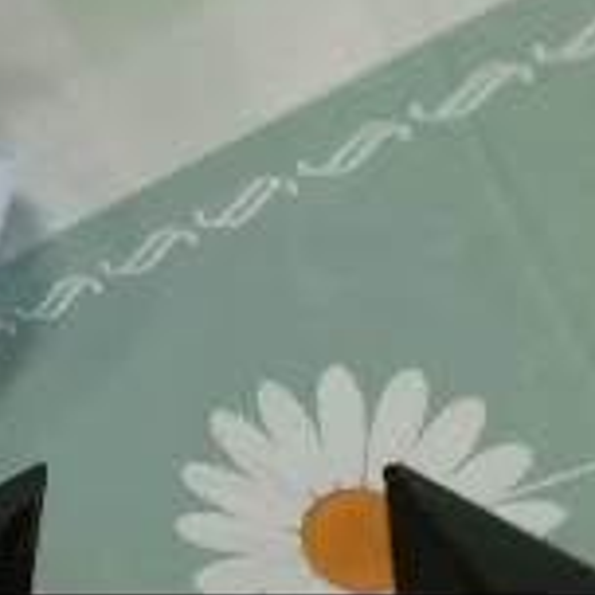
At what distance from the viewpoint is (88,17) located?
10.92 inches

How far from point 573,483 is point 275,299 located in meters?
0.11

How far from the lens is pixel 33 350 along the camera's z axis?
30.2cm

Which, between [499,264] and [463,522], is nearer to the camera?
[463,522]

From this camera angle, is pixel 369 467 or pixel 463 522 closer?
pixel 463 522

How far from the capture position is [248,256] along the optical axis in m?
0.28

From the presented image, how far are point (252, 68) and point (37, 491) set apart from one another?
0.15m

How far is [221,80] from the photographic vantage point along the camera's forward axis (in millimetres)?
276

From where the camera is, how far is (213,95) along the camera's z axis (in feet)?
0.91

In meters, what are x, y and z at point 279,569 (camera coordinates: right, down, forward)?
(-0.006, 0.092, 0.301)

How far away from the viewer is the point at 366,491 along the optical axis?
29.8 centimetres

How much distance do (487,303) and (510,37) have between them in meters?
0.08

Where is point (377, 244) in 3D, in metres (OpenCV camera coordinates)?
(0.024, -0.016, 0.281)

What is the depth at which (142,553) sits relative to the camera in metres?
0.31

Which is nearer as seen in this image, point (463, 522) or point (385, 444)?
point (463, 522)

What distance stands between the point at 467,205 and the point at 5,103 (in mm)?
150

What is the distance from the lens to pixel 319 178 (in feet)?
0.92

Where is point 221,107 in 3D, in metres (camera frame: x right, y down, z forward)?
(-0.024, -0.059, 0.277)

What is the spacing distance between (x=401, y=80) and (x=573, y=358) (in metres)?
0.10

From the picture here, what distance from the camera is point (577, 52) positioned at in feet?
0.86
